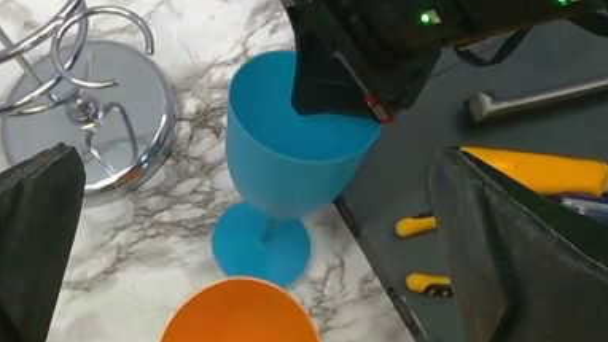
**Question:** If the camera had to face the rack near column 121, row 131 squarely, which way would it rotate, right or left?
**Answer:** left

**Question:** Turning the photo upside down by spinning it 180 degrees, on which side would the rack near column 121, row 131 appear, right or left?
**Answer:** right

